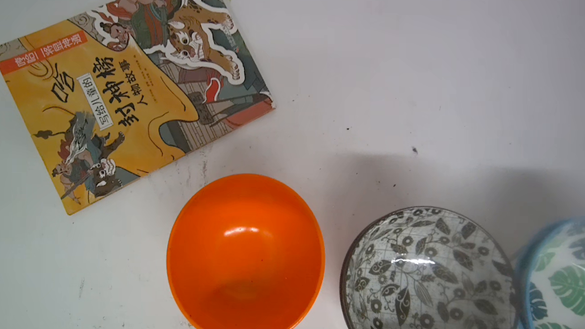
From the camera, how far is the orange bowl at <244, 255> (centimetres)?
26.4 cm
Quick check: the book at <134, 82> wider than 30 cm?
No
At what distance from the camera does the book at <134, 82> appear (centimetres)?
30.8 cm
